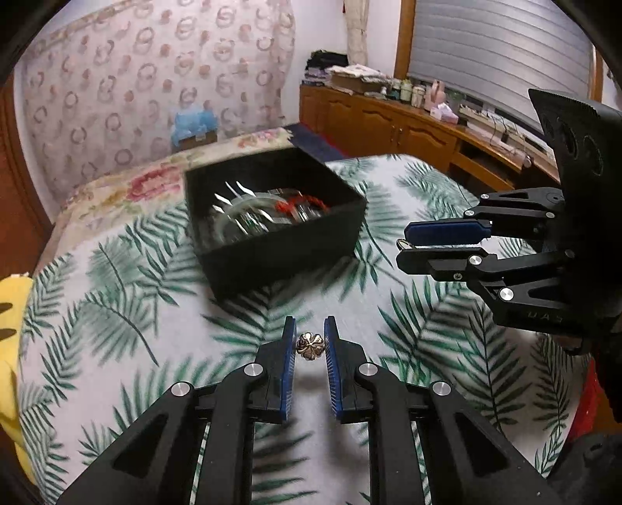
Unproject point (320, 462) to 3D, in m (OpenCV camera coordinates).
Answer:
(0.006, 0.115, 0.103)

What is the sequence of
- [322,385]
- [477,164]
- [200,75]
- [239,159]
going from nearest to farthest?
[322,385] < [239,159] < [477,164] < [200,75]

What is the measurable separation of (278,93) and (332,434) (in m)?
2.241

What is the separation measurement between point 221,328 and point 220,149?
45.98 inches

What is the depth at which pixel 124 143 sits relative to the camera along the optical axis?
1237 millimetres

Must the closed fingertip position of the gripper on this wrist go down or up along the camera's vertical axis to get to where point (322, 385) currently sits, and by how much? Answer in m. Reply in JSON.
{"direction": "down", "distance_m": 0.041}

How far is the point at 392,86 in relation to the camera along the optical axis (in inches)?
52.94

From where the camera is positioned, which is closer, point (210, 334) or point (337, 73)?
point (210, 334)

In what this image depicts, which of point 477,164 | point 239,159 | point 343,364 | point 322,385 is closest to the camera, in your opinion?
point 343,364

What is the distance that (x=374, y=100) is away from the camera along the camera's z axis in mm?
1252

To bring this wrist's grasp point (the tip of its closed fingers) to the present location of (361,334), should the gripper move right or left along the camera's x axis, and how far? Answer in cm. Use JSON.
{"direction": "right", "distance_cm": 3.6}

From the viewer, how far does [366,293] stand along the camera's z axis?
0.616ft

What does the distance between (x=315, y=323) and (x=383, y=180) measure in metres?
0.241

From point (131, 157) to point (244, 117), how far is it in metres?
1.002

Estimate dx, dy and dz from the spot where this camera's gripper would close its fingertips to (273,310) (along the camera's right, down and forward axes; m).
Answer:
(-0.027, -0.001, 0.042)

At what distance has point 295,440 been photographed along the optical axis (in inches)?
4.42

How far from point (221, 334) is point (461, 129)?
149.0cm

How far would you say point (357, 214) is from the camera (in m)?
0.176

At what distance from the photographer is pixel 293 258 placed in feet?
0.581

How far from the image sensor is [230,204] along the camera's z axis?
0.629 feet

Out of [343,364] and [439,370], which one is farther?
[439,370]

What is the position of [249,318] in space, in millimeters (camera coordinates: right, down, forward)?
(-44, 39, 166)

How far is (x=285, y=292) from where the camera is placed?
183mm

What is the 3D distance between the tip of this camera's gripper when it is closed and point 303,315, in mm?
41

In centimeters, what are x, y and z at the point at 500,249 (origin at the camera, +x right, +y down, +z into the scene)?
(24.9, -2.0, 24.1)

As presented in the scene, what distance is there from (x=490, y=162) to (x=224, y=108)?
192.7 cm

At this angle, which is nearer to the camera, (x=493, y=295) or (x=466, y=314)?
(x=493, y=295)
